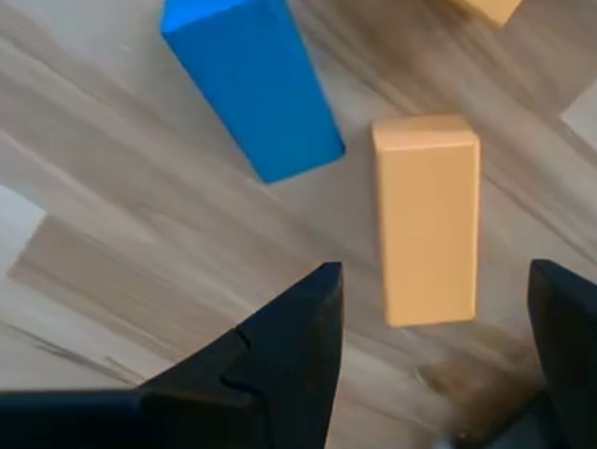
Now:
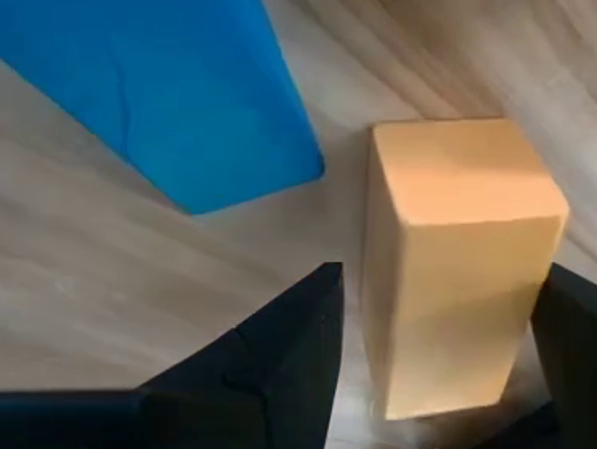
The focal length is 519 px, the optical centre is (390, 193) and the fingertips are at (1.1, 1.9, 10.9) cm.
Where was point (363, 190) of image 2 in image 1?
[370, 168]
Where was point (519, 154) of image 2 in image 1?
[458, 124]
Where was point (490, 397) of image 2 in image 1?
[466, 310]
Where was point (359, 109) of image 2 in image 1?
[364, 111]
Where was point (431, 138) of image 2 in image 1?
[406, 124]
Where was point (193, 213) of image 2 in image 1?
[268, 182]
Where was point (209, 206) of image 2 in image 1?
[278, 176]
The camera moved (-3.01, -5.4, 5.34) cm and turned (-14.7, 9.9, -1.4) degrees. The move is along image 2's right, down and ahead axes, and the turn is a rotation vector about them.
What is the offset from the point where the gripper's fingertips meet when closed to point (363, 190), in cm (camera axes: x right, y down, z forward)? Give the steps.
Match in image 1: (370, 168)
Lens distortion: small
Corrected for the turn = (370, 168) rotated by (14.7, -9.9, 1.4) degrees = (277, 26)
Shift in y = 26 − 190 = -164 px
Pixels from centre = 26 − 193 = -167 px
Depth = (focal length × move down − pixels from centre × move ahead) / shift = (519 × (-5.4) − (-167) × 5.34) / (-164) = (-2802.6 − (-891.78)) / (-164) = -1910.82 / (-164) = 11.7 cm
Right of the camera = (x − centre x) × depth / focal length = (363 − 390) × 11.7 / 519 = -0.6 cm
Down from the camera = (y − centre y) × depth / focal length = (190 − 193) × 11.7 / 519 = -0.1 cm
Offset = (right, down, depth) − fingertips = (-0.6, -0.1, 11.7) − (1.1, 1.9, 10.9) = (-1.7, -2.0, 0.8) cm
Is that point where the fingertips would close? maybe
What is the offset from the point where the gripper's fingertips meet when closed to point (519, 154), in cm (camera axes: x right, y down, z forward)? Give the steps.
Match in image 1: (458, 124)
Lens distortion: small
Corrected for the turn = (458, 124) rotated by (14.7, -9.9, 1.4) degrees = (373, -18)
Shift in y = -18 − 154 = -172 px
Pixels from centre = -18 − 193 = -211 px
Depth = (focal length × move down − pixels from centre × move ahead) / shift = (519 × (-5.4) − (-211) × 5.34) / (-172) = (-2802.6 − (-1126.74)) / (-172) = -1675.86 / (-172) = 9.7 cm
Right of the camera = (x − centre x) × depth / focal length = (519 − 390) × 9.7 / 519 = 2.4 cm
Down from the camera = (y − centre y) × depth / focal length = (154 − 193) × 9.7 / 519 = -0.7 cm
Offset = (right, down, depth) − fingertips = (2.4, -0.7, 9.7) − (1.1, 1.9, 10.9) = (1.3, -2.6, -1.2) cm
Is that point where the fingertips would close? no
